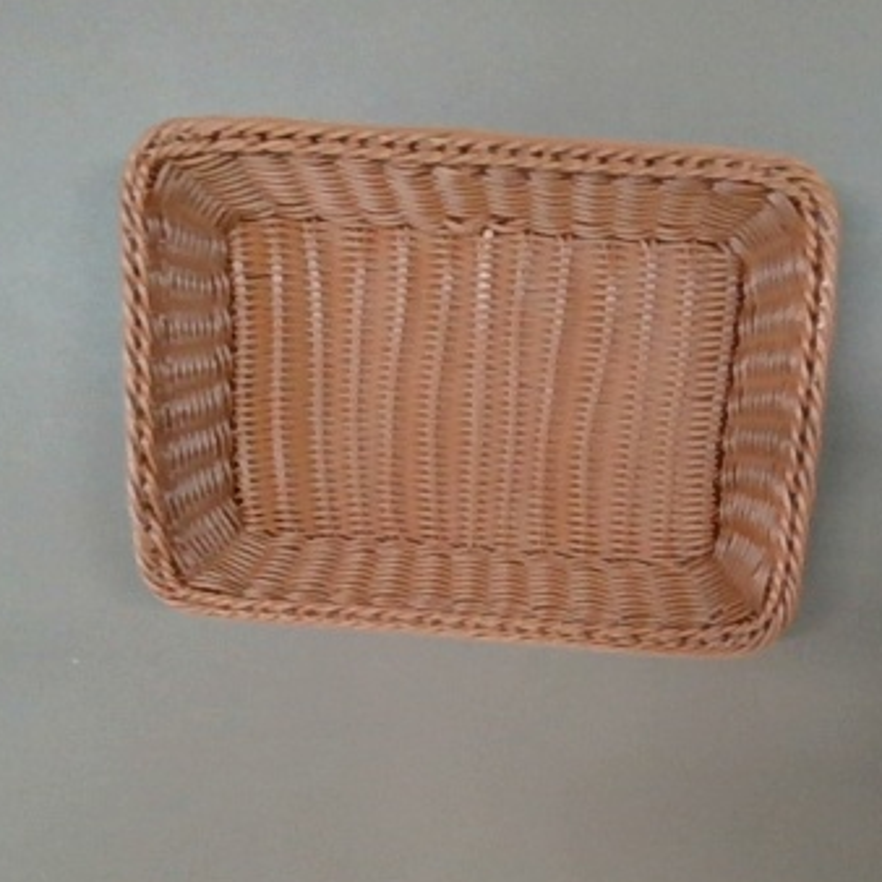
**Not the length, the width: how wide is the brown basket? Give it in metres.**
Approx. 0.242 meters

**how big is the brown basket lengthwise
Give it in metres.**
Approx. 0.345 meters

